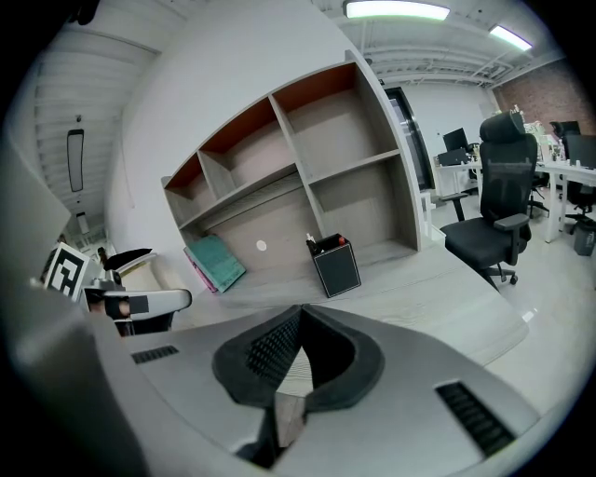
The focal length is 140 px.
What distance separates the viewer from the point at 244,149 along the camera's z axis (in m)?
0.472

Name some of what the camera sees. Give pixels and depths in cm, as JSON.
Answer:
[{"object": "books", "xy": [216, 263], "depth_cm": 56.8}, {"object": "pen holder", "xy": [336, 265], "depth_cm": 29.2}]

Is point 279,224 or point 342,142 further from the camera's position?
point 279,224

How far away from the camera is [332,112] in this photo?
364 millimetres

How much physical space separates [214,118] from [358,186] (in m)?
0.667

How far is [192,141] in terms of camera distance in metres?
0.505

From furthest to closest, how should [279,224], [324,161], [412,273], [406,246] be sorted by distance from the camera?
1. [279,224]
2. [324,161]
3. [406,246]
4. [412,273]

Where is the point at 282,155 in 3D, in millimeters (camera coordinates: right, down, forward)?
(-69, -287, 452)

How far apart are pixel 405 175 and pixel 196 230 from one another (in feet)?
2.826

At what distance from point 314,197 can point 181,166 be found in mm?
536

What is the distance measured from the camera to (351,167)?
30.8 centimetres

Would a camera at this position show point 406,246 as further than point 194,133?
No

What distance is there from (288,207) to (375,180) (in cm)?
31.7

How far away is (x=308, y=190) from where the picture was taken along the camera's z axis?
13.78 inches

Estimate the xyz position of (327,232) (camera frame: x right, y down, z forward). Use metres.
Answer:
(0.073, -0.013, 0.408)

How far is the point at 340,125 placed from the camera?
1.229 feet

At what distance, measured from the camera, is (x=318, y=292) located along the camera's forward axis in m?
0.353

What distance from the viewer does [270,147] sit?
1.480 ft
